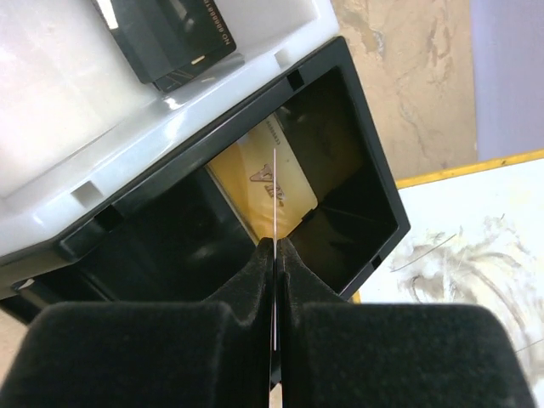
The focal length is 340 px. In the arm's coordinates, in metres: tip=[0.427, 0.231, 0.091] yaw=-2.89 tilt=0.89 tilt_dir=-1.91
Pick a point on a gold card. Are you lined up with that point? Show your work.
Gold card: pixel (242, 170)
Going straight down, the gripper lands at: (211, 215)
Gap right in the image ~ 0.021 m
Gap up in the image ~ 0.028 m
Image right, in the arm's axes = (cos(yaw), sin(yaw)) = (cos(-2.89), sin(-2.89)) = (-0.969, -0.249)
Image up, in the arm's axes = (-sin(yaw), cos(yaw)) = (0.249, -0.969)
Move = gap right * image right + gap up * image up = 0.021 * (-0.969, -0.249) + 0.028 * (0.249, -0.969) = (-0.013, -0.032) m
Target = tip + move = (0.427, 0.231) + (-0.013, -0.032) = (0.414, 0.199) m
Distance to move = sqrt((-0.013)**2 + (-0.032)**2) = 0.035 m
Lined up (within 0.02 m)? 0.035 >= 0.02, so no
